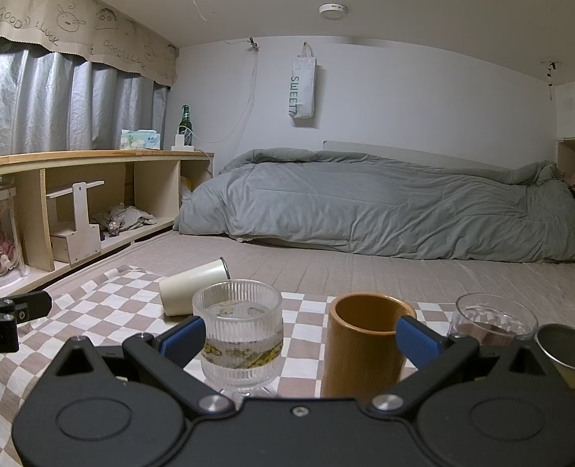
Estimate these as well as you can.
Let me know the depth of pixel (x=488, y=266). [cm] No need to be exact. 90 cm
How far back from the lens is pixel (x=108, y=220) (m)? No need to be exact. 0.93 m
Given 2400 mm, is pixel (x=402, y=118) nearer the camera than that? Yes
